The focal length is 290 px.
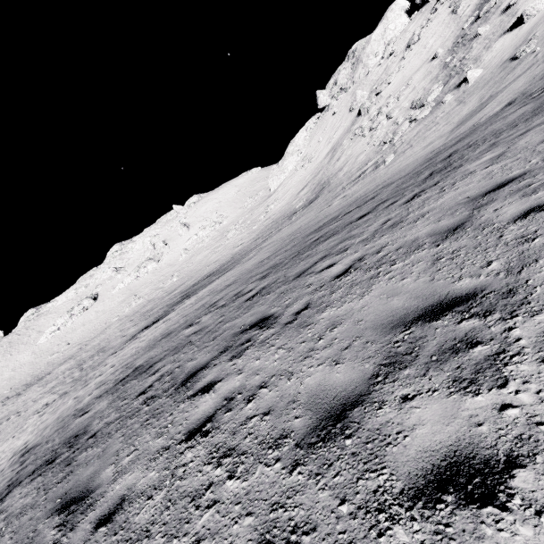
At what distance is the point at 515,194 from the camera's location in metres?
4.90

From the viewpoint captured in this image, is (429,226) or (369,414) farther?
(429,226)

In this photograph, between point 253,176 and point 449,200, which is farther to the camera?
point 253,176

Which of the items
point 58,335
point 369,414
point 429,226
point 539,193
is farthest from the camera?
point 58,335

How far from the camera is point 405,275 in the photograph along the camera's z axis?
454cm

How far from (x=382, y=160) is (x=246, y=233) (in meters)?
25.9

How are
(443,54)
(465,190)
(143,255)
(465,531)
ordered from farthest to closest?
1. (143,255)
2. (443,54)
3. (465,190)
4. (465,531)

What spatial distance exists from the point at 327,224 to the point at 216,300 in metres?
6.51

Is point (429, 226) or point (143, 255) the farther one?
point (143, 255)

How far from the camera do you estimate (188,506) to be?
282cm

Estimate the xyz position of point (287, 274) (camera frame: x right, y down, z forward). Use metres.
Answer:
(0.51, 0.09, 9.48)

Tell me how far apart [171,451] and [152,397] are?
9.52 feet

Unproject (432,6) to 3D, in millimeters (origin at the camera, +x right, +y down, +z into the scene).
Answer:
(18659, -30733, 33394)

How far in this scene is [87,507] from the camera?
12.7 feet

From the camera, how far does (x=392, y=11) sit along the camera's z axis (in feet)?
133

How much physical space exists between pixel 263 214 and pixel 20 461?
40.4 meters

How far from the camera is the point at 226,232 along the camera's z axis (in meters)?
52.1

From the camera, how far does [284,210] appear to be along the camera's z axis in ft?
131

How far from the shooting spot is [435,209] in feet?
21.7

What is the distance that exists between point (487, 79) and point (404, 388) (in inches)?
898

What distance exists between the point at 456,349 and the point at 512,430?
886 mm

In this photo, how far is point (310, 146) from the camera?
50612 millimetres

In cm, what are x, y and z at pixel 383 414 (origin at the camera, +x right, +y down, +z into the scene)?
(97, 123, 244)
